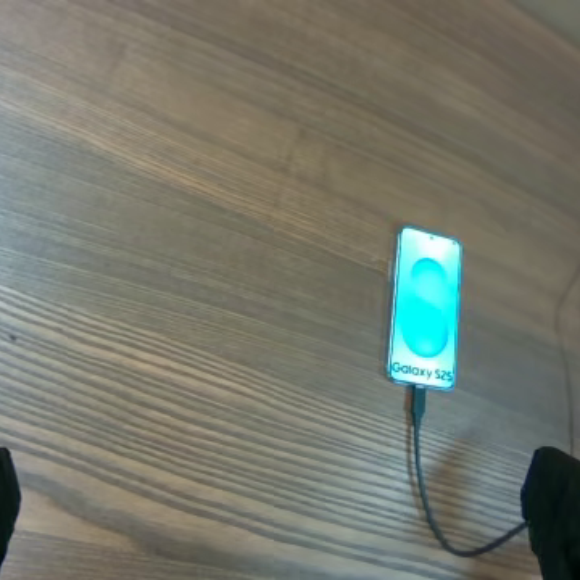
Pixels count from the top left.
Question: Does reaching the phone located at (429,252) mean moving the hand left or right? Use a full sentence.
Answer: With the gripper as reference, the phone located at (429,252) sits to the right.

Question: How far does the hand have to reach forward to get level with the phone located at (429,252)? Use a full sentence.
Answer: In the pointing direction, the distance still to close between the jaws and the phone located at (429,252) is 38.9cm.

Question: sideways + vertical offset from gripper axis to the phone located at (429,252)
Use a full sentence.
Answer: The alignment correction needed for the phone located at (429,252) in the gripper's own frame is 14.5cm to the right and 11.2cm down.

